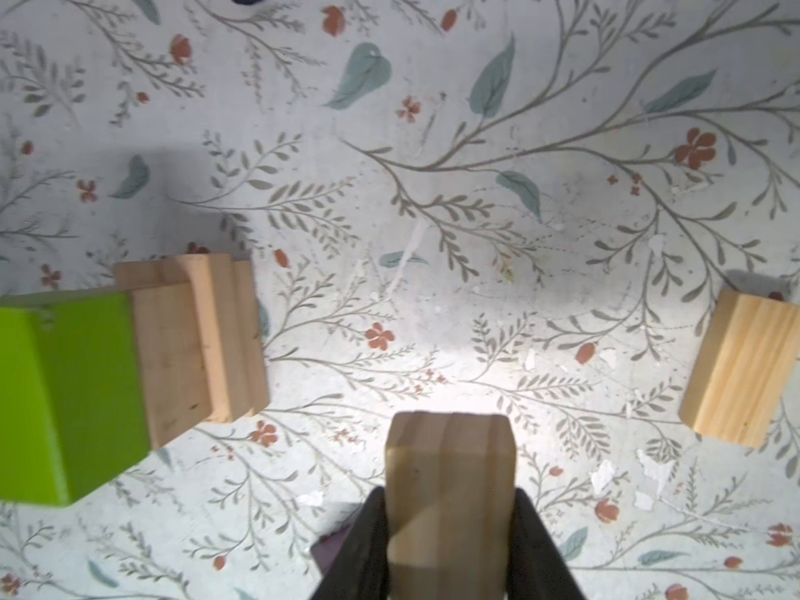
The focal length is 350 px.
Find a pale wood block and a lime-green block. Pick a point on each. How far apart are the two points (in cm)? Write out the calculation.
Pale wood block: at (756, 334), depth ≈ 14.6 cm
Lime-green block: at (54, 402), depth ≈ 10.6 cm
Offset across the image ≈ 24.6 cm
Depth offset = 14.6 − 10.6 = 4.0 cm
Distance = √(offset across the image² + depth offset²) = √(24.6² + 4.0²) = 24.9 cm
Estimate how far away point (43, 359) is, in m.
0.10
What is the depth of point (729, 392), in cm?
15.1
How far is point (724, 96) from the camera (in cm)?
14.5
